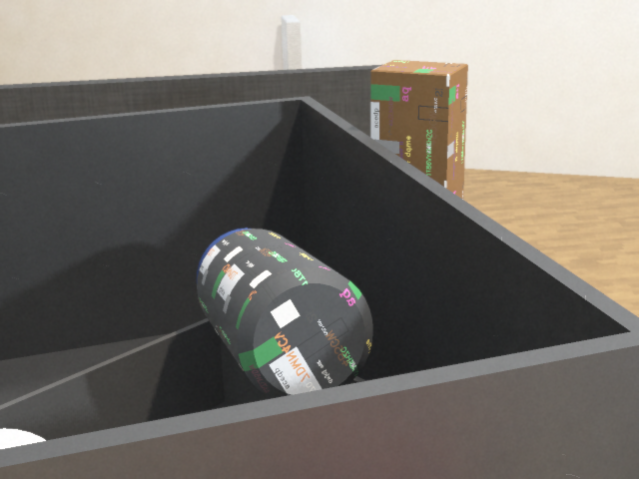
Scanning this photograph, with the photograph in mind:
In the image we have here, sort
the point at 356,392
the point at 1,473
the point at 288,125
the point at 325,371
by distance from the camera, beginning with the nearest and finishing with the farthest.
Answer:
the point at 1,473
the point at 356,392
the point at 325,371
the point at 288,125

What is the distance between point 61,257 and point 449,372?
0.41 meters

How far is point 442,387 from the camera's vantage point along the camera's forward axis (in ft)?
0.86

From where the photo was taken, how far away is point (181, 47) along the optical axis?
3.83 metres

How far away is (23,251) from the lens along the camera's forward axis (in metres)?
0.61

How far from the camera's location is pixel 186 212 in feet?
2.08

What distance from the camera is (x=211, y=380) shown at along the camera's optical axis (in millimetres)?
552

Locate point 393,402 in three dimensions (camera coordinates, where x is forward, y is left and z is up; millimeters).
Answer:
(260, -22, -48)

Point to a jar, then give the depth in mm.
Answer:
(284, 313), 394 mm

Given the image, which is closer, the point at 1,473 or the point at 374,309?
the point at 1,473

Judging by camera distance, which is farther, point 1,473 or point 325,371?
point 325,371

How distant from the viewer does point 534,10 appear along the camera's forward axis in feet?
11.04

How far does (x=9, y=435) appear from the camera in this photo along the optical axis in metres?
0.42

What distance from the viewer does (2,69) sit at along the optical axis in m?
4.12

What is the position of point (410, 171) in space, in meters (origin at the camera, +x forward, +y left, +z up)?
(0.463, -0.048, 0.036)

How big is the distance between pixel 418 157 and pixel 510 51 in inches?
120.61

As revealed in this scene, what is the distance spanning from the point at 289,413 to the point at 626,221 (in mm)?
2986

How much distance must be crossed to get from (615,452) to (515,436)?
0.134 feet
